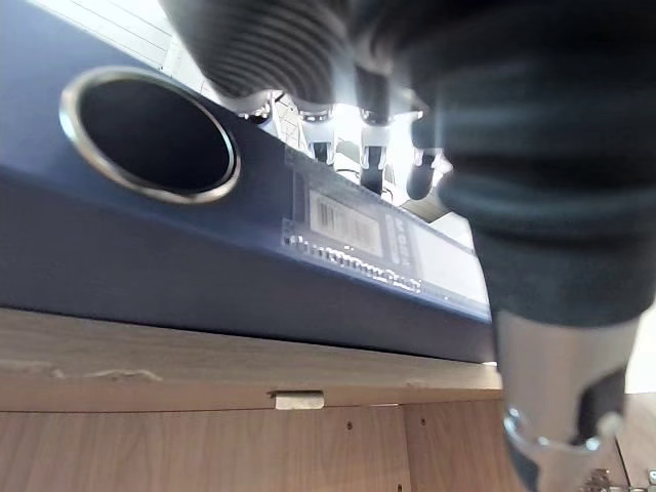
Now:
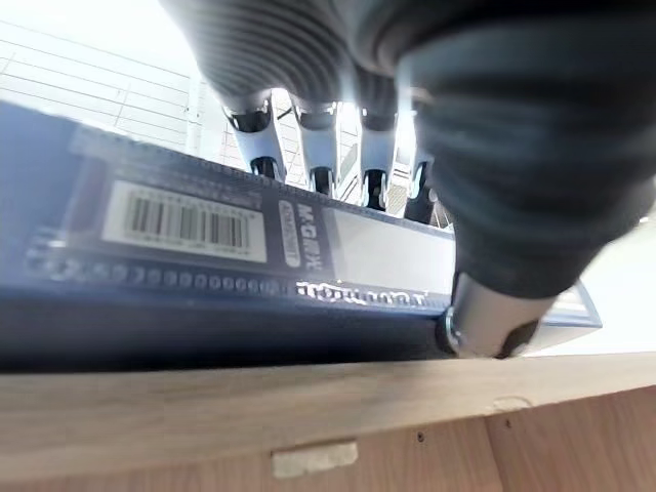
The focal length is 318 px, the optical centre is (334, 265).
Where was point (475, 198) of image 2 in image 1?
on the gripper
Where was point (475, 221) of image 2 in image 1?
on the gripper
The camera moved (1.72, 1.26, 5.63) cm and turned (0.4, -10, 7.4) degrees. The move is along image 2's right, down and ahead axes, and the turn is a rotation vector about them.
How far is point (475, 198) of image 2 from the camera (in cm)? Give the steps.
Same point in image 1: it moves with the camera, so can't triangulate
Depth by eye ≈ 6.6 cm
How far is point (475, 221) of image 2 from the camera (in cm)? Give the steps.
Same point in image 1: it moves with the camera, so can't triangulate
Depth by eye ≈ 6.9 cm
